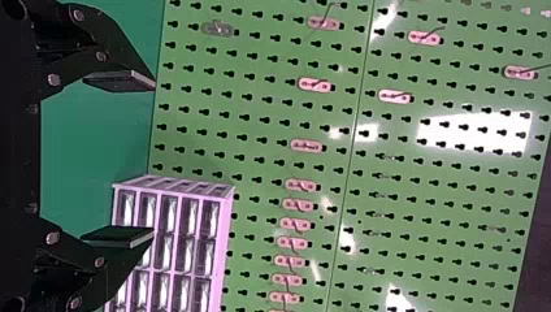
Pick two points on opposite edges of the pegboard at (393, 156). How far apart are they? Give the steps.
True span ≈ 98.2 cm
Edge pixels: (151, 156), (543, 156)
Span in pixels = 543 − 151 = 392 px
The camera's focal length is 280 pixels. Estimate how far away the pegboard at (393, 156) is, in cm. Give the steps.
Distance from the camera = focal length × true span / span in pixels = 280 × 98.2 / 392 = 70.1 cm
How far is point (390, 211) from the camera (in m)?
0.705
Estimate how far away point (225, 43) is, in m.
0.669
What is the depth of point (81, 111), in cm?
43.0
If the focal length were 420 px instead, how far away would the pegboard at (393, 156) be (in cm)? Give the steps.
Distance from the camera = focal length × true span / span in pixels = 420 × 98.2 / 392 = 105.2 cm
